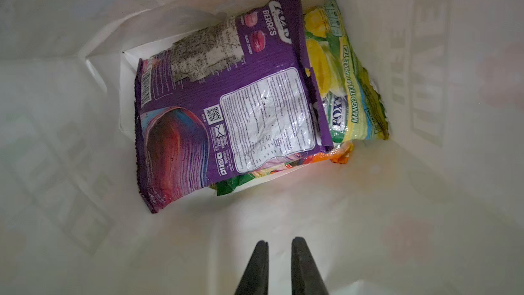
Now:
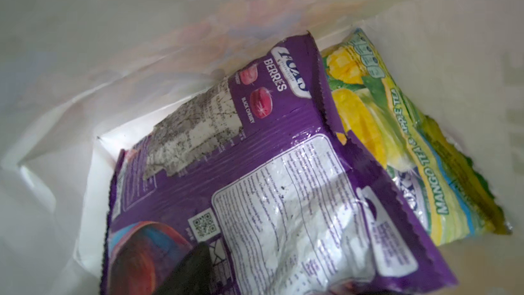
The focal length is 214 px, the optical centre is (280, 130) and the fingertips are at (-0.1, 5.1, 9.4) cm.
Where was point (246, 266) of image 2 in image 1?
[237, 139]
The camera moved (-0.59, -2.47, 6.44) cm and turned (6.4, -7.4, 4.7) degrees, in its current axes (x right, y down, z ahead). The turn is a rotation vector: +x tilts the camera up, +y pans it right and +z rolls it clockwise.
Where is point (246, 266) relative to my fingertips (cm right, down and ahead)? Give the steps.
Match in image 1: (237, 139)
Lens distortion: small
With the camera's turn undone = (237, 139) rotated by (-6.4, 7.4, -4.7) degrees = (267, 165)
Parallax in y = 165 - 266 = -101 px
Pixels from centre = 165 - 130 = 35 px
Depth = (focal length * move down - pixels from centre * move ahead) / parallax = (214 * (-2.47) - 35 * 6.44) / (-101) = (-528.58 - 225.4) / (-101) = -753.98 / (-101) = 7.5 cm
Right of the camera ~ -1.2 cm
Down from the camera ~ 4.5 cm
Offset = (right, down, depth) - fingertips = (-1.2, 4.5, 7.5) - (-0.1, 5.1, 9.4) = (-1.1, -0.6, -1.9) cm
Would the fingertips close on that exact spot? maybe
